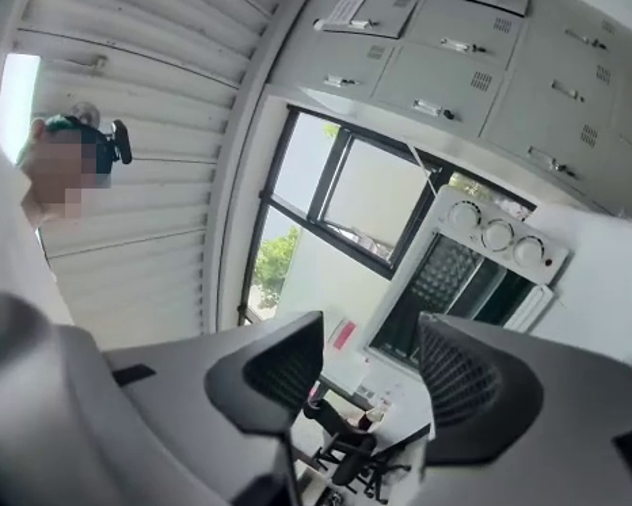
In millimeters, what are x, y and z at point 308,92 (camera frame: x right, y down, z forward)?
(-79, -824, 893)

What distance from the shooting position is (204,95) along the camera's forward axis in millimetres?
1417

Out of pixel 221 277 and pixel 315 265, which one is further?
pixel 221 277

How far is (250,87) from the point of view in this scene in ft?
4.830

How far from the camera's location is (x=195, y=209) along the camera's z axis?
2063 millimetres

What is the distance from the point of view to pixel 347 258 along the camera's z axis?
1795mm

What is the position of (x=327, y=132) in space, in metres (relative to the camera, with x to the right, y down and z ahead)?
(0.065, -1.064, 1.639)

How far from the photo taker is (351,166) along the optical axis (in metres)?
1.633

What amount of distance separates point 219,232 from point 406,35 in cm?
226.9

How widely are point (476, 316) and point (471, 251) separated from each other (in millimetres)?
146

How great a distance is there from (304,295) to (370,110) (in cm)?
186.1

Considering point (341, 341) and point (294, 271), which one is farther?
point (294, 271)

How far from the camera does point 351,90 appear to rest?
68.9 cm

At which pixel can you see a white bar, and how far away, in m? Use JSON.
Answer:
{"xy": [535, 297], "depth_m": 0.233}

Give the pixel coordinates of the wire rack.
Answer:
(446, 276)

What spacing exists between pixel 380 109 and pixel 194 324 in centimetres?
347.6

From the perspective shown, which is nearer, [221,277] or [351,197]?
[351,197]

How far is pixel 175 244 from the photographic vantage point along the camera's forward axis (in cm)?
209.7

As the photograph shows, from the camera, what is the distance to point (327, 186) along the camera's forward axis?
1707 millimetres
